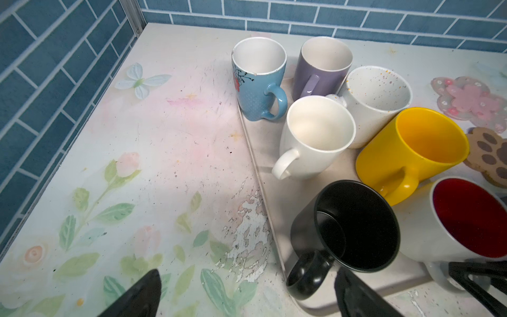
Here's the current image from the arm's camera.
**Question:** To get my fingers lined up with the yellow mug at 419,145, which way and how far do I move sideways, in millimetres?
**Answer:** Estimate: 250mm right.

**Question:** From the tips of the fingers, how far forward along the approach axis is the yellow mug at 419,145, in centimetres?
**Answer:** Roughly 18.1cm ahead of the tips.

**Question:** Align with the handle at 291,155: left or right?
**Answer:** Right, as far as I can tell.

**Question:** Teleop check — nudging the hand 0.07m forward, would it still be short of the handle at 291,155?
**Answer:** yes

